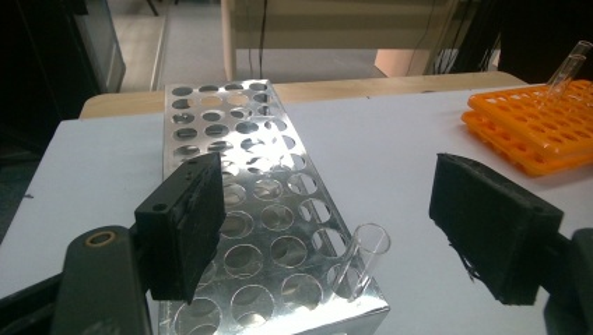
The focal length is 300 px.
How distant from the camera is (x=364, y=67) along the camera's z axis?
7.540 feet

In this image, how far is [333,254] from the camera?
0.529 ft

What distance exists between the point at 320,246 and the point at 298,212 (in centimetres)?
2.6

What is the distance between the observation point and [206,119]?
0.247m

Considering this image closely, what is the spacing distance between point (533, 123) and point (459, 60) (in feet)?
4.230

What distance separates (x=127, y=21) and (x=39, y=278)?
3.155 meters

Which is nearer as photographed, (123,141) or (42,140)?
(123,141)

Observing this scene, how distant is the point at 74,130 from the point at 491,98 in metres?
0.512

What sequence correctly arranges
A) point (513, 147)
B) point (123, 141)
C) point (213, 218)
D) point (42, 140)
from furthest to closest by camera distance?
point (42, 140)
point (513, 147)
point (123, 141)
point (213, 218)

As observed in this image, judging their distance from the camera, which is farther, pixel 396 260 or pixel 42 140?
pixel 42 140

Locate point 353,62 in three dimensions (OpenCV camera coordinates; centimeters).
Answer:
(44.3, -82.3, 235.9)

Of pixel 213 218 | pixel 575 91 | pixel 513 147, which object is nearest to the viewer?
pixel 213 218

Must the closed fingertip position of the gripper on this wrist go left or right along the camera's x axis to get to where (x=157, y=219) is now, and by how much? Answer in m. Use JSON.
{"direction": "left", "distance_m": 0.040}

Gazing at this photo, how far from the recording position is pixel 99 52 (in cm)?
140.9

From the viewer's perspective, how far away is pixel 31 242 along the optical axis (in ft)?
0.762

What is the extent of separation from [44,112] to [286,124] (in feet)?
4.299

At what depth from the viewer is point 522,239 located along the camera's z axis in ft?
0.221

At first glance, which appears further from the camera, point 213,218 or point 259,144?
point 259,144

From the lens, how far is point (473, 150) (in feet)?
1.242

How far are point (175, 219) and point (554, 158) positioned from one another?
389 millimetres

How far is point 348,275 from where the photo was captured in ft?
0.498

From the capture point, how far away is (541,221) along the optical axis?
0.065 metres

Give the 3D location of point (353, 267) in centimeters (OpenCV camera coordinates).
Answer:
(2.8, 5.0, 15.1)

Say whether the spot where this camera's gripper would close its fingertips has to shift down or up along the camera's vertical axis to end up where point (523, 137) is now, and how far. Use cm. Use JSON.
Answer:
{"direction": "up", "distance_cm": 3.6}

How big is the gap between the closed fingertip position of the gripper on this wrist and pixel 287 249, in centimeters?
6.6

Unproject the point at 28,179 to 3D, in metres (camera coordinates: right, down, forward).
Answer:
(-1.052, 0.046, 1.184)

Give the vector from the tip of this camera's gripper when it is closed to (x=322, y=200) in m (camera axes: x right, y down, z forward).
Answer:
(0.007, 0.019, 0.079)
